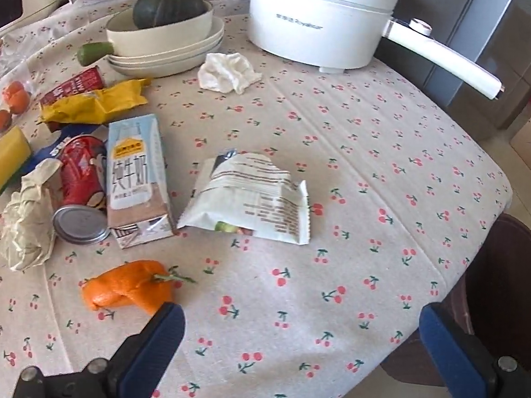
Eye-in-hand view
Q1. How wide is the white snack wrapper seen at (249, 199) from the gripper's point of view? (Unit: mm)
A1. Somewhere near 95 millimeters.

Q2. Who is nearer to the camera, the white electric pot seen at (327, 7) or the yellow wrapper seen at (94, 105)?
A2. The yellow wrapper is closer.

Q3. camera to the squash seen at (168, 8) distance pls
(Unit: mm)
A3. It's about 239 millimeters away.

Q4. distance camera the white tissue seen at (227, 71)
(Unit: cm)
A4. Estimated at 28.2 centimeters.

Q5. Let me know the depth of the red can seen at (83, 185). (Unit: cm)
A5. Depth: 15.7 centimeters.

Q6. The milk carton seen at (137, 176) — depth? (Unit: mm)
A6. It's roughly 184 millimeters from the lens.

